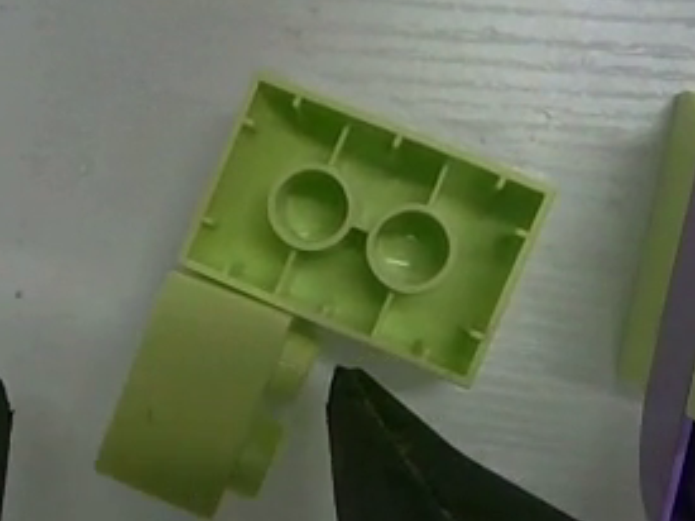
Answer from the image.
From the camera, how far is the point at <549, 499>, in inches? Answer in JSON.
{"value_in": 6.8}
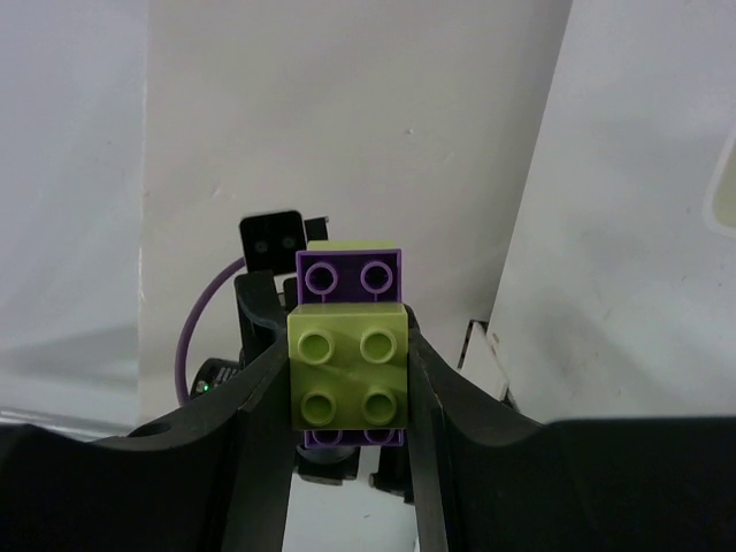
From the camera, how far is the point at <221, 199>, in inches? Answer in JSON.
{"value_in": 28.0}
